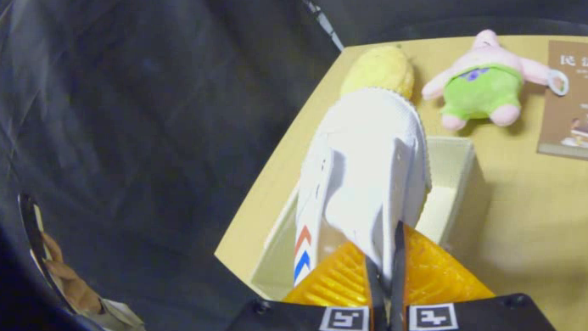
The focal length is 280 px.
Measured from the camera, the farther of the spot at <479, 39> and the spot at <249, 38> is the spot at <249, 38>.
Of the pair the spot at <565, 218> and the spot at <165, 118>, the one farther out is the spot at <165, 118>.
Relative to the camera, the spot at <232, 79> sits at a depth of 811 mm.
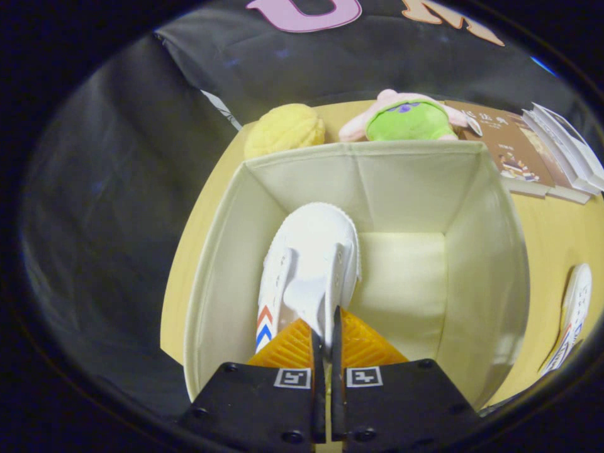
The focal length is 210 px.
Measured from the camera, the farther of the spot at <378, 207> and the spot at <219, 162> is the spot at <219, 162>.
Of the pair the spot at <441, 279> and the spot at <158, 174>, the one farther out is the spot at <158, 174>.
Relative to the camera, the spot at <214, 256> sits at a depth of 149 mm.
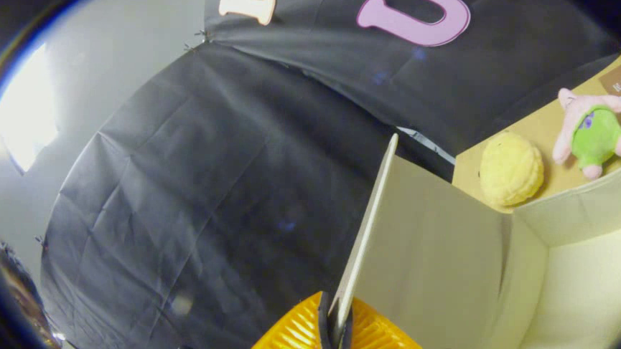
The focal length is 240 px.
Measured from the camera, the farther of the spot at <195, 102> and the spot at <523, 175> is the spot at <195, 102>.
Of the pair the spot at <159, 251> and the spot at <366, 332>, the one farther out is the spot at <159, 251>.
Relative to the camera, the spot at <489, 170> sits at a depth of 438 mm.
